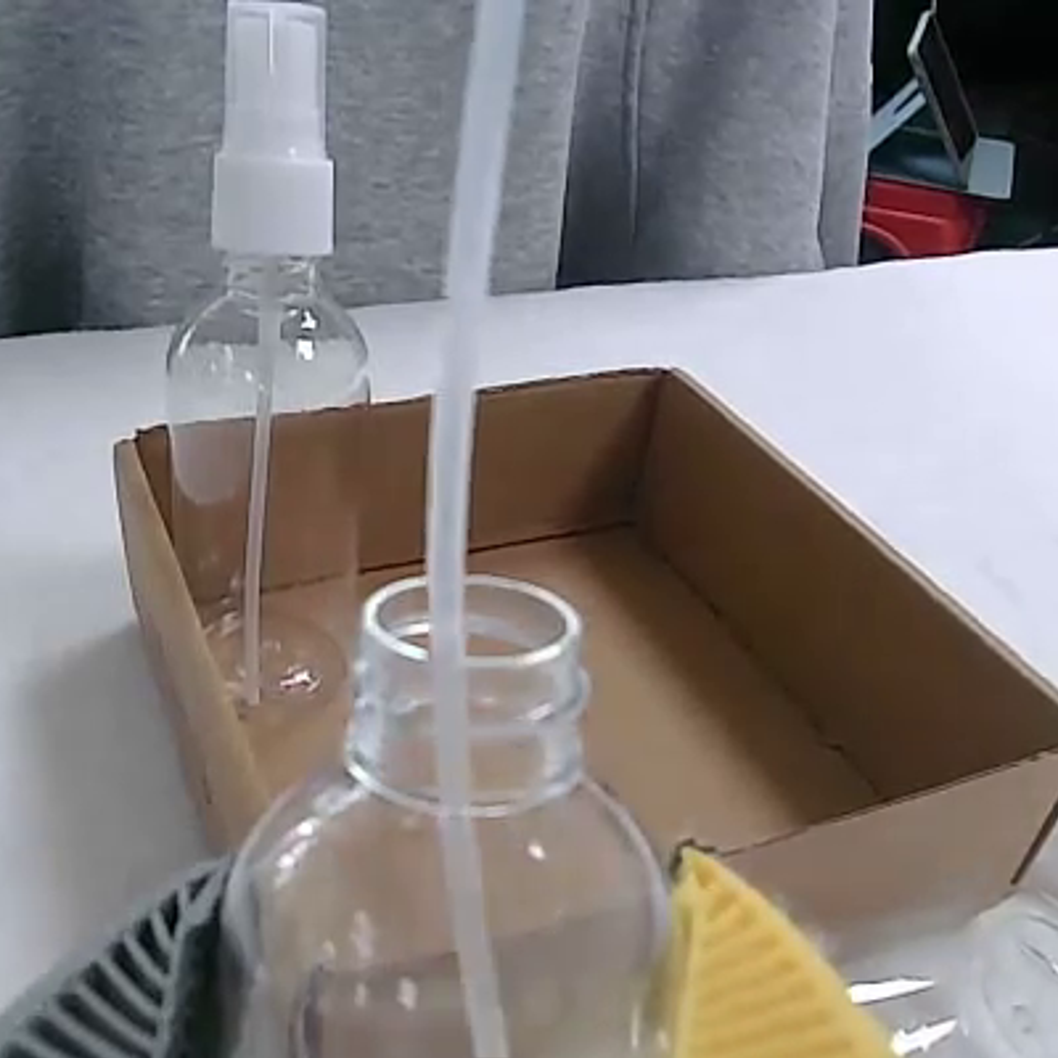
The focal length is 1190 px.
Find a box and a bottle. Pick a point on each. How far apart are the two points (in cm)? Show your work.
Box: at (805, 715), depth ≈ 30.6 cm
Bottle: at (271, 345), depth ≈ 24.0 cm
Gap across the image ≈ 15.2 cm
Depth gap = 30.6 − 24.0 = 6.6 cm
Distance = √(gap across the image² + depth gap²) = √(15.2² + 6.6²) = 16.6 cm
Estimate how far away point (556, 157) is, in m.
0.49
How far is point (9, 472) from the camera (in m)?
0.38
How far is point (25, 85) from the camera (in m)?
0.44
